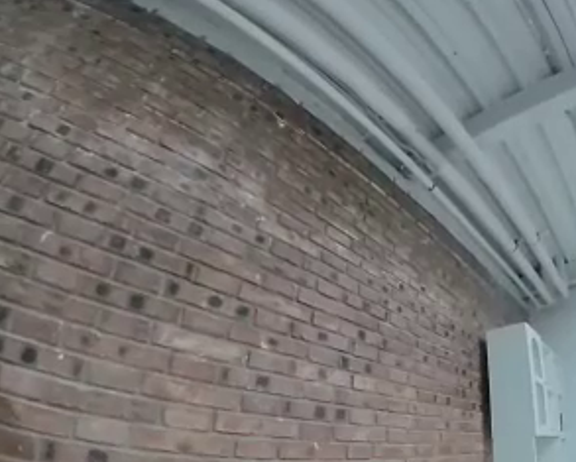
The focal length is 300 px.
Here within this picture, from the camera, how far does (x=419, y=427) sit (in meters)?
0.895

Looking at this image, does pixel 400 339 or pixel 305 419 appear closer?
pixel 305 419

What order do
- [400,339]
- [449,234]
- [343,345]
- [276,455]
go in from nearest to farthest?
[276,455] → [343,345] → [400,339] → [449,234]

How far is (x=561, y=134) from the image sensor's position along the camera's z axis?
132.6 cm

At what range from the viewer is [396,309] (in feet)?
3.734

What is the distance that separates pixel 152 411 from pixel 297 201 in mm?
797

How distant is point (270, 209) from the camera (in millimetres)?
1046

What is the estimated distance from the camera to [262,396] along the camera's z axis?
0.723 metres

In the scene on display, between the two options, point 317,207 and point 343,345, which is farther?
point 317,207

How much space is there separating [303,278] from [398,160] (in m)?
0.829

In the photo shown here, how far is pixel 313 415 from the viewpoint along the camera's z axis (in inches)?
29.60

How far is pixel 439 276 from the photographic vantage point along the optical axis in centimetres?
143.4

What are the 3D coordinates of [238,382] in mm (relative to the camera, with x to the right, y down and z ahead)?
(-146, 372, 718)

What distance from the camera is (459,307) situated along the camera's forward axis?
1.422m

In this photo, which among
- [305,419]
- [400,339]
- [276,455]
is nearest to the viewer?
[276,455]

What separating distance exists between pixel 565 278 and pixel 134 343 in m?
2.992

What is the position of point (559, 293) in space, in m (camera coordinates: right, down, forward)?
(2.276, 0.376, 1.792)

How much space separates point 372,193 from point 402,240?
0.868 ft

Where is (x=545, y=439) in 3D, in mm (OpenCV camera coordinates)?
(1609, 1276, 1060)

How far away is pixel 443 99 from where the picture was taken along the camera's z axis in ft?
4.961

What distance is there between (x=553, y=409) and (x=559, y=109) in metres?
1.826

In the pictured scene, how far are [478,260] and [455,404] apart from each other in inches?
46.03

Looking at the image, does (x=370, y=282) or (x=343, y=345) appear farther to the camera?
(x=370, y=282)
